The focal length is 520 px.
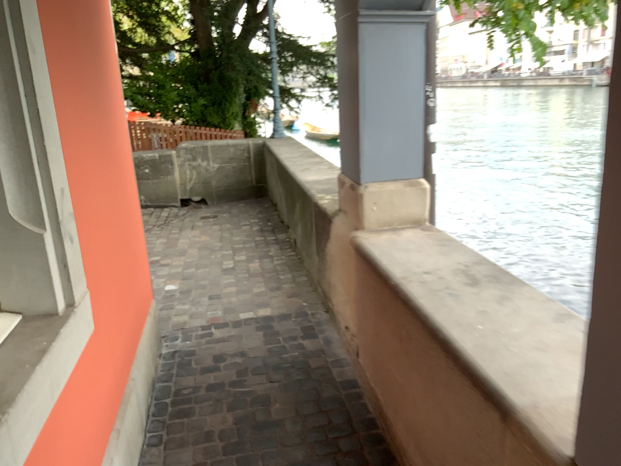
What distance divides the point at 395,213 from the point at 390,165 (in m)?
0.23

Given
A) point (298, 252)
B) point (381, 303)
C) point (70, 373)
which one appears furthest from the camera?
point (298, 252)

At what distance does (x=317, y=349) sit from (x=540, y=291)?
1354 millimetres

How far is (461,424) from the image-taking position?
131 centimetres

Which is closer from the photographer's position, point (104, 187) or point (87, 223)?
point (87, 223)

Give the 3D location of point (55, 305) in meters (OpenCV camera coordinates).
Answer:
(-0.71, 0.21, 1.49)

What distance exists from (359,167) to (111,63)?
4.06 ft

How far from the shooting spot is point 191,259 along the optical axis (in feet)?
14.7

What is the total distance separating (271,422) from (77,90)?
1501 mm

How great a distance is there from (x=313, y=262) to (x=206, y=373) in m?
1.13

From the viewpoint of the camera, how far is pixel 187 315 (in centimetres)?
331

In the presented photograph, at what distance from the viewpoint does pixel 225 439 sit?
6.91 ft

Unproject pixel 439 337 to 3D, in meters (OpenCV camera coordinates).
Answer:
(0.37, 0.29, 1.44)

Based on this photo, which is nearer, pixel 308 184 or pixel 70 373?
pixel 70 373

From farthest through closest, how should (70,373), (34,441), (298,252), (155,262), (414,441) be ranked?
1. (155,262)
2. (298,252)
3. (414,441)
4. (70,373)
5. (34,441)

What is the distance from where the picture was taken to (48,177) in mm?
1449

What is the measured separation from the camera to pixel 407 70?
8.05 feet

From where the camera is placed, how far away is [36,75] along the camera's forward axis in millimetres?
1408

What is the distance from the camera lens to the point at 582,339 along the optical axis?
1271 millimetres

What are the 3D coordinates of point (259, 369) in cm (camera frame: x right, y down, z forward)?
(-23, 68, 262)

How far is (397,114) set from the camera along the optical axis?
245 cm

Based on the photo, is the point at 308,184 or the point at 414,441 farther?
the point at 308,184

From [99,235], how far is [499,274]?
143cm
